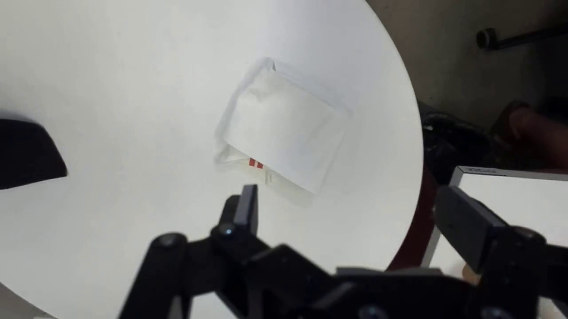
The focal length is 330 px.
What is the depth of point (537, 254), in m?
0.106
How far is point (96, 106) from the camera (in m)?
0.526
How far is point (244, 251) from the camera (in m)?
0.105
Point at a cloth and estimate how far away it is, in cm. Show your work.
Location: (284, 128)
Edges: (228, 101), (336, 156)
Size in pixels = √((336 − 228)² + (156 − 101)²) = 121 px
Physical size ≈ 19.1 cm
Depth = focal length × physical size ÷ size in pixels = 330 × 19.1 ÷ 121 = 52.1 cm
